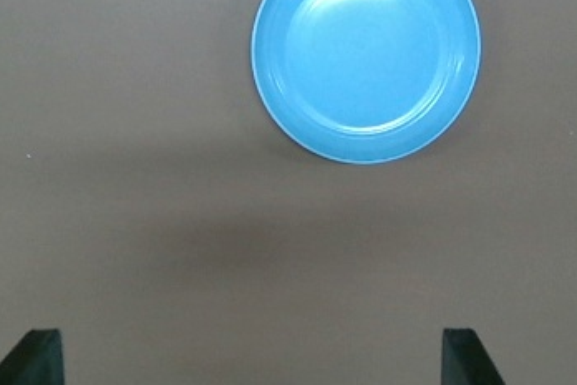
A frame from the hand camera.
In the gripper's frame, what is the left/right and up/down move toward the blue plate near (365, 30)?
right: 7.1 cm / up: 8.8 cm
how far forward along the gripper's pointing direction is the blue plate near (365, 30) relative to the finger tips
approx. 40.9 cm
